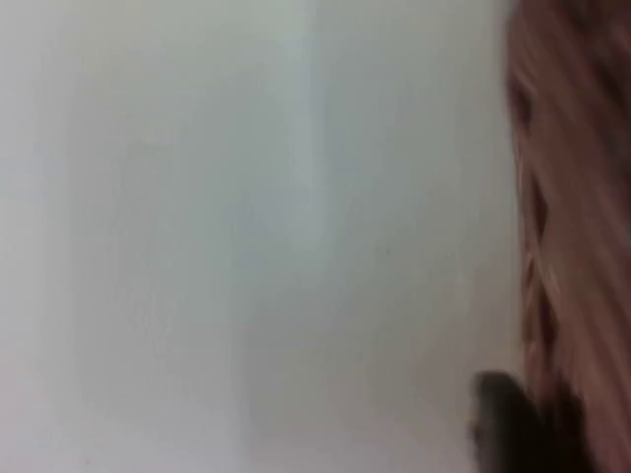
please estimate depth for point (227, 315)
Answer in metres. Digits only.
0.141
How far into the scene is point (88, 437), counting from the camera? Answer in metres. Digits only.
0.132
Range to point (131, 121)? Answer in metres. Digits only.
0.145
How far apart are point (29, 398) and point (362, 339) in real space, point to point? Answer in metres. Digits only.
0.075
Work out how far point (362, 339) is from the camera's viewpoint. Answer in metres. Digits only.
0.146
